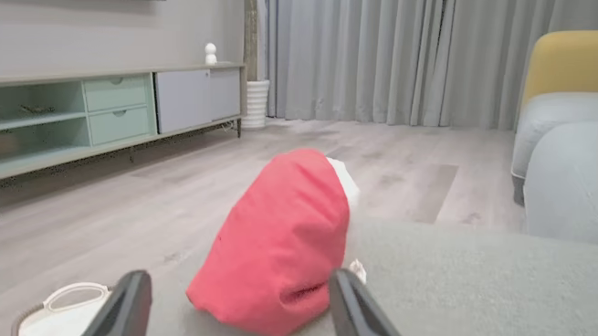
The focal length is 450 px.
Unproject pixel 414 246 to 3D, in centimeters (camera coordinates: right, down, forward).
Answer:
(11.9, 8.1, 47.2)

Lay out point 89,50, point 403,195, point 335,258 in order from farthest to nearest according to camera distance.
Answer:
point 89,50 → point 403,195 → point 335,258

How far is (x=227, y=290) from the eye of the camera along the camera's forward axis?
0.967 feet

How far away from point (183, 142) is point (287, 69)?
5.006 feet

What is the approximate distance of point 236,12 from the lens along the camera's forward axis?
3693 millimetres

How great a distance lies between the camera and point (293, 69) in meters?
4.207

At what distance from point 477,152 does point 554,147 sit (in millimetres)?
1576

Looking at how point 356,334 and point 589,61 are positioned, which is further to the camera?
point 589,61

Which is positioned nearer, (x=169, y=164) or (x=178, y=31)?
(x=169, y=164)

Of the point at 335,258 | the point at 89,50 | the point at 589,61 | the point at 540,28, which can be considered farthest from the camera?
the point at 540,28

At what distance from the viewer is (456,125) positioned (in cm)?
384.2

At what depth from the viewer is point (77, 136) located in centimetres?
199.1

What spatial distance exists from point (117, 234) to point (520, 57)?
10.621ft

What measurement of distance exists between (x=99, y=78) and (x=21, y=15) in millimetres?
449

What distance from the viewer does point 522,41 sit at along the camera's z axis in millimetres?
3595

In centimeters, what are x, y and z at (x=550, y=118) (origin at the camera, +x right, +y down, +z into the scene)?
(89.8, -16.8, 177.4)

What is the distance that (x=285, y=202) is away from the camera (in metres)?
0.340

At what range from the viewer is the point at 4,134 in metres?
1.827

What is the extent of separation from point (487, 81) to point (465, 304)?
3667 millimetres

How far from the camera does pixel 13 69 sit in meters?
1.957

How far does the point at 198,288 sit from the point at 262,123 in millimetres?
3360

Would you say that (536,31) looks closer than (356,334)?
No

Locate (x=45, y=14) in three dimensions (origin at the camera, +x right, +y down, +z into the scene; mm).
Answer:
(-1192, -731, 2093)
